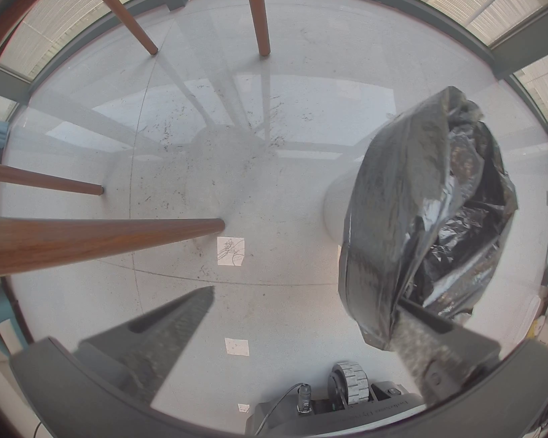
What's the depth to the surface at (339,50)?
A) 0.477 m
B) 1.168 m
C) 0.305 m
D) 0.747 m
C) 0.305 m

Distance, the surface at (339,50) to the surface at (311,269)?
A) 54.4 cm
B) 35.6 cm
A) 54.4 cm

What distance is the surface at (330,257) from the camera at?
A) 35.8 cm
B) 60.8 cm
A) 35.8 cm

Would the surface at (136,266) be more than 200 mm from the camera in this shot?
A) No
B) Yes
B) Yes

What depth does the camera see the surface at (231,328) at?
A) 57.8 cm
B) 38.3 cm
B) 38.3 cm

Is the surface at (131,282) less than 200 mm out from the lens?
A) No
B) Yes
A) No

